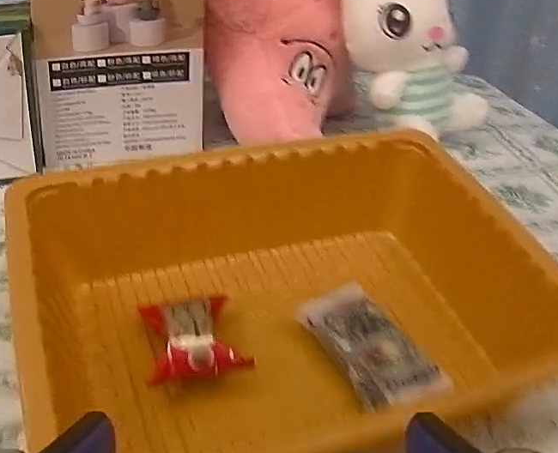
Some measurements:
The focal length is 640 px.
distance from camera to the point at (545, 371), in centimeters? Approximately 26.3cm.
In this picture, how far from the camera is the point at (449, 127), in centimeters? It's about 56.8cm away.
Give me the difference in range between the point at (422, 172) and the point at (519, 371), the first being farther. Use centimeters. 15.2cm more distance.
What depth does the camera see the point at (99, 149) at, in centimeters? Approximately 50.8cm.
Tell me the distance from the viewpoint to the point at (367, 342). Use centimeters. It's about 32.5cm away.
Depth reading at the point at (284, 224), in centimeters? It's 40.9cm away.
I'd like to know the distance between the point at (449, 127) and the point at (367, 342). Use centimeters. It comes to 30.6cm.
